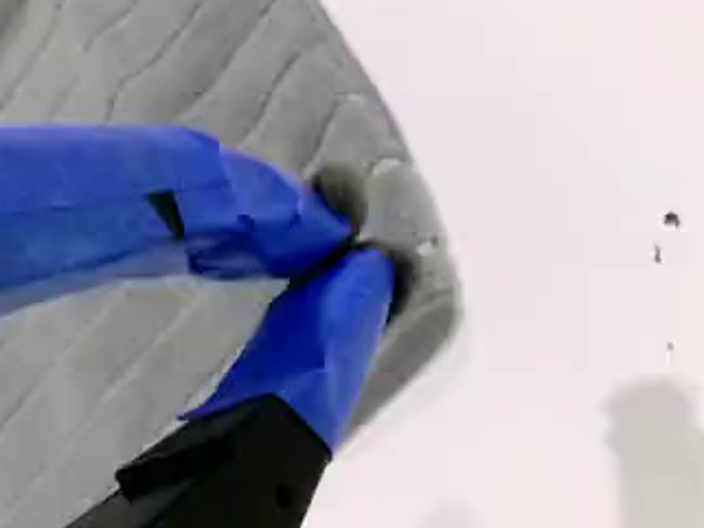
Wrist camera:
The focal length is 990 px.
In this picture, how far from the camera is the spot at pixel <544, 248>, in inches? -> approx. 9.2 inches
In this picture, how far from the camera is the spot at pixel <573, 441>, in inches? -> approx. 8.9 inches
In this picture, how far from the camera is the spot at pixel <459, 329>, in inches? -> approx. 9.7 inches
In this picture, how far from the camera is the spot at pixel <536, 404>, in inches? -> approx. 9.1 inches
In this picture, how far from the camera is the spot at pixel <685, 456>, in inches? -> approx. 8.2 inches
